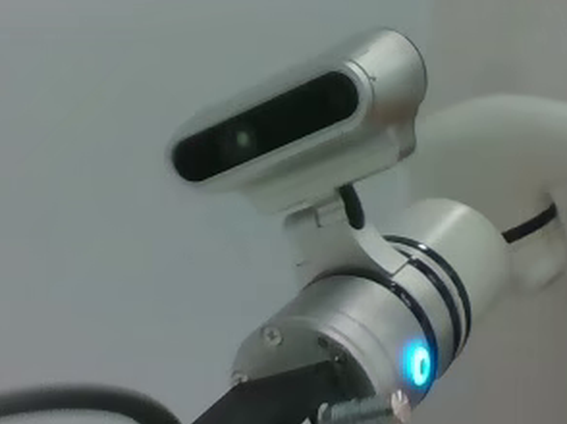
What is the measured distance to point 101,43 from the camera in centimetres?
76.1

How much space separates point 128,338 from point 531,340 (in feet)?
3.602

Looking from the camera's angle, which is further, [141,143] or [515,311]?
[515,311]

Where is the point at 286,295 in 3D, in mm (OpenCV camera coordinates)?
(2, 54, 759)

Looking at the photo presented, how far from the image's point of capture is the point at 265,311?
0.760 meters

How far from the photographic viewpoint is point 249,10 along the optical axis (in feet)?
2.459

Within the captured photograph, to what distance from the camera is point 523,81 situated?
1712mm

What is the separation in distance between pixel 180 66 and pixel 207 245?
0.118m

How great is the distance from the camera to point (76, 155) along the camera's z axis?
0.766m

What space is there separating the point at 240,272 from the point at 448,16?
1.020 meters

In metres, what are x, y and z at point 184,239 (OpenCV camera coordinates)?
(-0.065, 0.018, 0.762)

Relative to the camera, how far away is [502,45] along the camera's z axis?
1.704m

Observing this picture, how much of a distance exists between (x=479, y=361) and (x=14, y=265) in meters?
1.077

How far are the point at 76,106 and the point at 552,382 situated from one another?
1.192 m

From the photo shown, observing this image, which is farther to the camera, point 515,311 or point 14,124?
point 515,311

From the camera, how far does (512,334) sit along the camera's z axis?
1.744 metres

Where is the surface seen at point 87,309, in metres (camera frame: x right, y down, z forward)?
(-0.128, 0.064, 0.770)

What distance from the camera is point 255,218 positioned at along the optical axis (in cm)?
75.7

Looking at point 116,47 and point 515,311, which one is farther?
point 515,311

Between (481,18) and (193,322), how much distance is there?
1055 millimetres

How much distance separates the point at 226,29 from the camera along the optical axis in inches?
29.59
